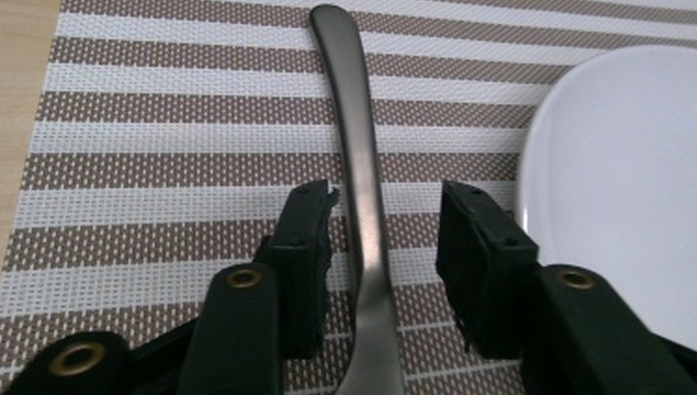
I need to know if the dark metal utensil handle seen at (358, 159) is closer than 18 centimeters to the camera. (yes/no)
Yes
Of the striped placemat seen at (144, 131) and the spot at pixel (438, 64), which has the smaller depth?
striped placemat seen at (144, 131)
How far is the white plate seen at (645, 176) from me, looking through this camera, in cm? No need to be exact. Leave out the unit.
15
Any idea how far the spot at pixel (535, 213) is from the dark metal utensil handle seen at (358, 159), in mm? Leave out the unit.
56
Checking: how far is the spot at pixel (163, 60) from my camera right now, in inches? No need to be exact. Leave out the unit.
5
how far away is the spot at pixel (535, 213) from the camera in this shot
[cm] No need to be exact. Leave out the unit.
12
